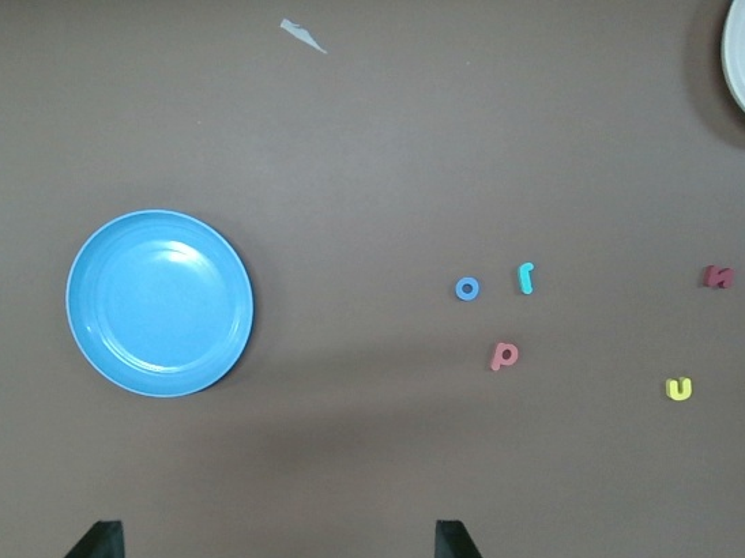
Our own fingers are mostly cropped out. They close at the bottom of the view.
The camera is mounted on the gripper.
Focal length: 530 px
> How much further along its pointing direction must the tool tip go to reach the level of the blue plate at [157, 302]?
approximately 16.2 inches
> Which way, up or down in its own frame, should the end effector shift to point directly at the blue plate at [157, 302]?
up
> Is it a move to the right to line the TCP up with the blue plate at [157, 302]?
no
